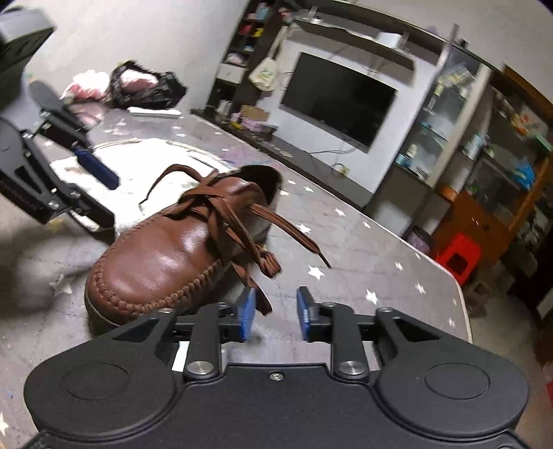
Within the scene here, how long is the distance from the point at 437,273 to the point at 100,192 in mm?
623

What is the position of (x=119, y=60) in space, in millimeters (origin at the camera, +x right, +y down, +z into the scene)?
(-1251, -1343, 1413)

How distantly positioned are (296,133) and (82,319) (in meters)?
2.59

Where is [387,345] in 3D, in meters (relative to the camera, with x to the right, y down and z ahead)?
(0.034, 0.036, 0.069)

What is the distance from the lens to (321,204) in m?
0.51

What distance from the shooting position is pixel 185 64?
1959mm

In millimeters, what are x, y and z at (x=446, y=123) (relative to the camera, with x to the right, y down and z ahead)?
(1306, -822, 1542)

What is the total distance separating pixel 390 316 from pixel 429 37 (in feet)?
7.51

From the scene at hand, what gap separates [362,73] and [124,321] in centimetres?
252.7

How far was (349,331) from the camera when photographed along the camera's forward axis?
0.242 ft

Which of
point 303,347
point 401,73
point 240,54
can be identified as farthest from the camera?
point 240,54

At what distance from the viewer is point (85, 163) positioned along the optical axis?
0.569 feet

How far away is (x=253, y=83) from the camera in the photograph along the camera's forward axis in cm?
231.0

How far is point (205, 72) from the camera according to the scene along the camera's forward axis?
2207 mm

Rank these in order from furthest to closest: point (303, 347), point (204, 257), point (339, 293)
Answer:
1. point (339, 293)
2. point (303, 347)
3. point (204, 257)

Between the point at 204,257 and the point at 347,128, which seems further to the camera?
the point at 347,128

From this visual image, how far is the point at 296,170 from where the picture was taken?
2.04m

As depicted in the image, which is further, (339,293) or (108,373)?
(339,293)

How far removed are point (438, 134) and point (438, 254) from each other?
3.257 feet

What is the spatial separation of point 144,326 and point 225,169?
43.0 cm

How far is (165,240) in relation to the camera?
0.18 m

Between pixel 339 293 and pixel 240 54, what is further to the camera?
pixel 240 54

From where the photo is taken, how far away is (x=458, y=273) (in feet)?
5.66
